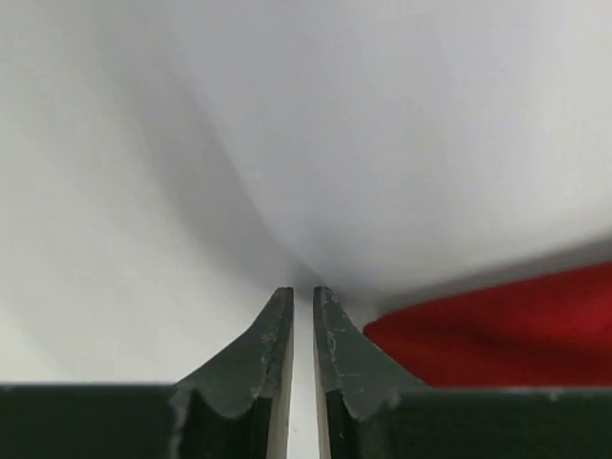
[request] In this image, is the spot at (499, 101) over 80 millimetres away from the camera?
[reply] yes
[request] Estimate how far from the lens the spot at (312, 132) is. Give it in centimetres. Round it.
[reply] about 12 centimetres
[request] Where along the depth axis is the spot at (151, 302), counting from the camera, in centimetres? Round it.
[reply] about 17 centimetres
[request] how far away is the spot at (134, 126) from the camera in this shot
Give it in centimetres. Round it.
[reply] about 13 centimetres
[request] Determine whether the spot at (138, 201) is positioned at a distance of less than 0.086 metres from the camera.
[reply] no
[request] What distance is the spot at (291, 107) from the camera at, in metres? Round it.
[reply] about 0.11 metres
